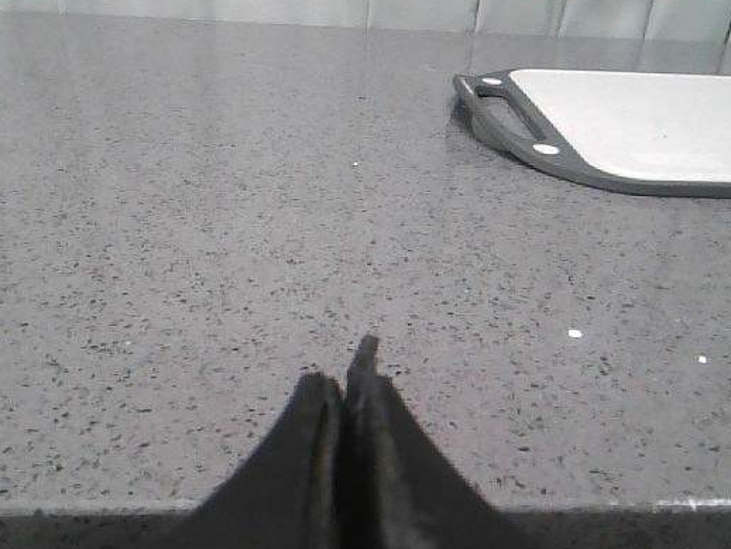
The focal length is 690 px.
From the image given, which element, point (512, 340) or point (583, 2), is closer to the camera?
point (512, 340)

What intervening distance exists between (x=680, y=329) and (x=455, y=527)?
0.718 ft

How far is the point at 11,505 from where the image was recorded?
0.174 meters

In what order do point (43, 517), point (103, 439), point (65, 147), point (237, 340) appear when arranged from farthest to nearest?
point (65, 147)
point (237, 340)
point (103, 439)
point (43, 517)

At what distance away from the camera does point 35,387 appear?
213mm

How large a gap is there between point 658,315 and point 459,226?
98 mm

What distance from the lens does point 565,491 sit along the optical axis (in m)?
0.190

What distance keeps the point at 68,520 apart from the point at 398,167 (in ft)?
0.876

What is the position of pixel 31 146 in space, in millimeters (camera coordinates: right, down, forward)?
(-187, -72, 385)

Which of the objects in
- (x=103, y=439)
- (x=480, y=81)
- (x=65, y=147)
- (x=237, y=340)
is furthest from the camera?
(x=480, y=81)

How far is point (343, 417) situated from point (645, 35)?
0.768m

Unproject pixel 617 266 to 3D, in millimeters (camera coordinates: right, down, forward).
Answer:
(110, -4, 305)

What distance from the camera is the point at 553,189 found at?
0.375 meters

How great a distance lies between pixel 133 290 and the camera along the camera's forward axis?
264 mm

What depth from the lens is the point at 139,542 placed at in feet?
0.586

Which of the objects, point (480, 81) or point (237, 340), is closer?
point (237, 340)

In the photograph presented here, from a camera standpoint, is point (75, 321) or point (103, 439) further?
point (75, 321)

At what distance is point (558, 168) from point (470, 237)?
0.101 m

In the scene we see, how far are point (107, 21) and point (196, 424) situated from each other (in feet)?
1.966

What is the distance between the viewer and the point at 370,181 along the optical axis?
1.220ft

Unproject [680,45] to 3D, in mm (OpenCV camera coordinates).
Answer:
(331, -240, 736)

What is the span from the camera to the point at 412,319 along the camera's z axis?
0.846 feet

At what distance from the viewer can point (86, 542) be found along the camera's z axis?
17.7 centimetres
